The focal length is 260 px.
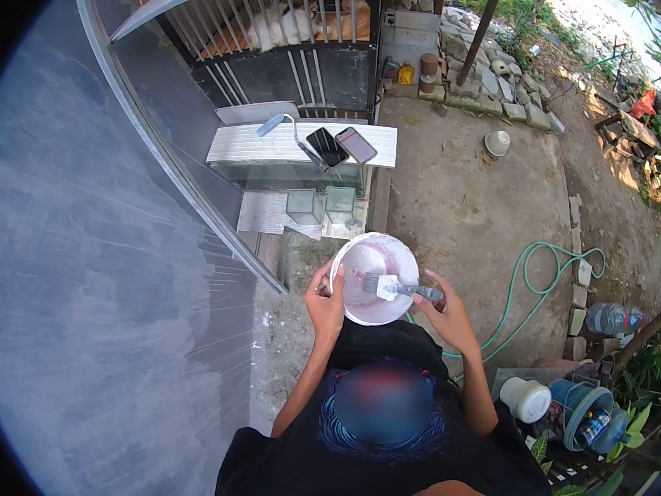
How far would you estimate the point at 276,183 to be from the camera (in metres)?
1.09

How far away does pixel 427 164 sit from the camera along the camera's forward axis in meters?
1.49

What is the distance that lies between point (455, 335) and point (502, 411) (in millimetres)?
864

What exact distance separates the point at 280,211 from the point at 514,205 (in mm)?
1454

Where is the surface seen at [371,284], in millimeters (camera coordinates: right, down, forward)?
(92, 81, 563)

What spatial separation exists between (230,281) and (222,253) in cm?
15.7

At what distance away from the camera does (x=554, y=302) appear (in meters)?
1.20

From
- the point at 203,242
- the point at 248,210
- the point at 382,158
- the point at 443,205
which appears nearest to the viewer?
the point at 382,158

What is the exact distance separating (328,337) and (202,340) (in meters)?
0.80

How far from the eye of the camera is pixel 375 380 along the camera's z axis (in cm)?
37.0

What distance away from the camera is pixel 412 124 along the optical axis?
4.977 ft

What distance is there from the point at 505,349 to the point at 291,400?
1.49m

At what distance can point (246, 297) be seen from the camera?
54.06 inches

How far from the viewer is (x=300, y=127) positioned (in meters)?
0.84

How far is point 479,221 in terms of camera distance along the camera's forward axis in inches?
54.69

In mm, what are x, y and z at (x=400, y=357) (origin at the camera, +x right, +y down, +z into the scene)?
(136, 219, 463)

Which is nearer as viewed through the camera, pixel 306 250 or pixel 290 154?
pixel 290 154

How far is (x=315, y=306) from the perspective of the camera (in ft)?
1.39

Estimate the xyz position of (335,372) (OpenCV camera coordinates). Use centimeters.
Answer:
(0.5, 21.7, 40.8)

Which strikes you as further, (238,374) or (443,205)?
(443,205)

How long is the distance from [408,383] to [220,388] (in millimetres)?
1097

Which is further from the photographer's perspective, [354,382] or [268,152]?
[268,152]

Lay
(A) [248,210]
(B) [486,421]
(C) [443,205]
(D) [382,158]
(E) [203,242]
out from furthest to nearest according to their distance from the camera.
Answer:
(C) [443,205] → (A) [248,210] → (E) [203,242] → (D) [382,158] → (B) [486,421]
